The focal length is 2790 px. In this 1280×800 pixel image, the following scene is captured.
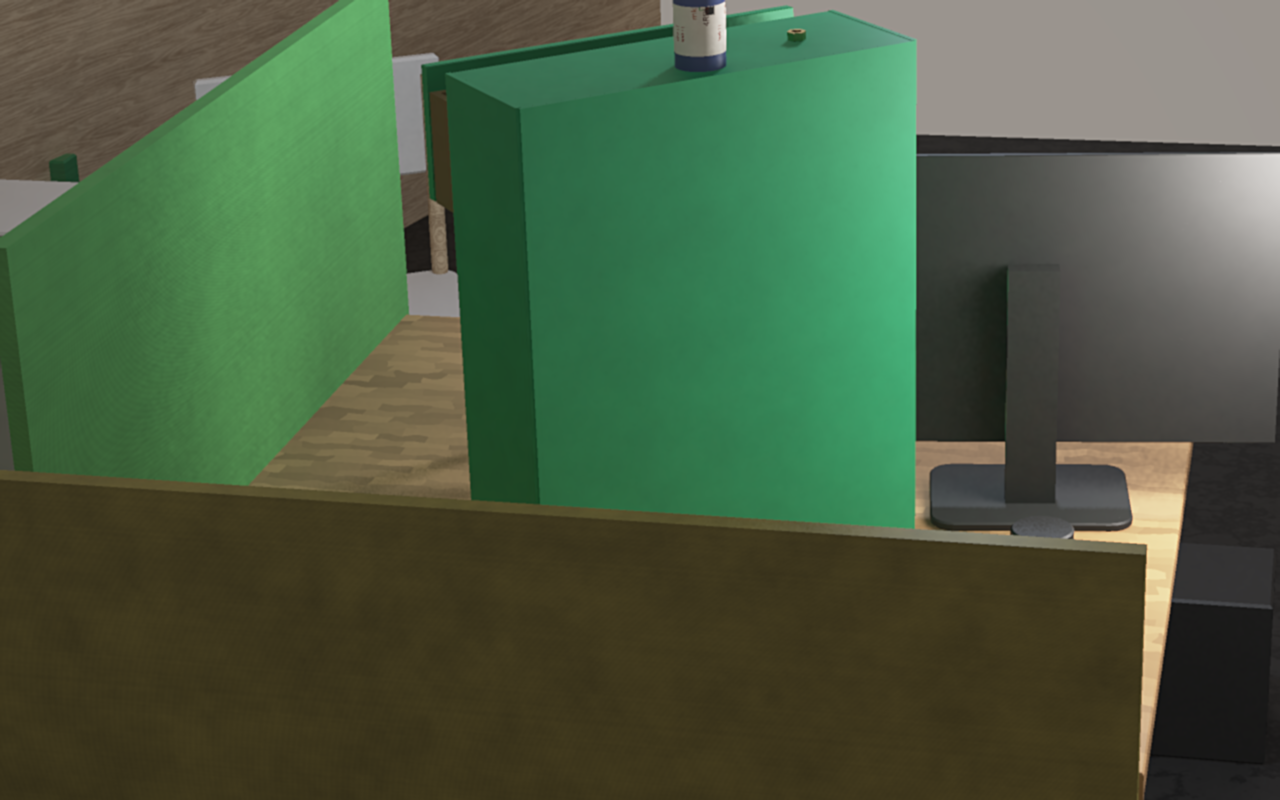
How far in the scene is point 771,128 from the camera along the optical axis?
263.4 centimetres

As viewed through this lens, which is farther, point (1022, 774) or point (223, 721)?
point (223, 721)

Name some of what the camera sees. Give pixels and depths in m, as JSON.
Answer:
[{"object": "monitor", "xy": [1090, 319], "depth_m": 3.018}]

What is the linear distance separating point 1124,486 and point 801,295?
58.8cm

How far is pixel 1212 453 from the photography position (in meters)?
5.210

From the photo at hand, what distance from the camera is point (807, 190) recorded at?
267.6 centimetres

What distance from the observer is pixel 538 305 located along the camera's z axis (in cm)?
257.1

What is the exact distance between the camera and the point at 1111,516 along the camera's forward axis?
303.4cm

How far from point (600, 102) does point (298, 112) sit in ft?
2.848

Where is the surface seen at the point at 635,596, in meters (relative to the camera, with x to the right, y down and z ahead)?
(-0.004, 0.158, 2.245)

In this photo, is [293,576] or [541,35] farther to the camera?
[541,35]

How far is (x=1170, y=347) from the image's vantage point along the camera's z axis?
9.913 ft

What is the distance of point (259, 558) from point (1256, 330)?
1.218 m

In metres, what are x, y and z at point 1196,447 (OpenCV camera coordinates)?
(1.047, 0.089, 5.240)

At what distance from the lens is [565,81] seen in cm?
258.4

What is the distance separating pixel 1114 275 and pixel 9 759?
1.280m

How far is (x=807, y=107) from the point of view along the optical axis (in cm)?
264.7

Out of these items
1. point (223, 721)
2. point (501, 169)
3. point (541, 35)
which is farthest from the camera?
point (541, 35)
